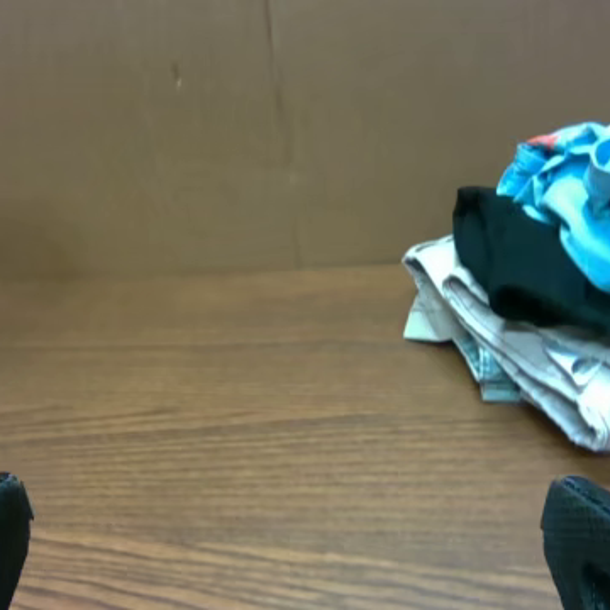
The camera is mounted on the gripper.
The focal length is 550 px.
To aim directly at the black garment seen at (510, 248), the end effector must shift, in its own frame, down.
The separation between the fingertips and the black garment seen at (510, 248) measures 31.1 centimeters.
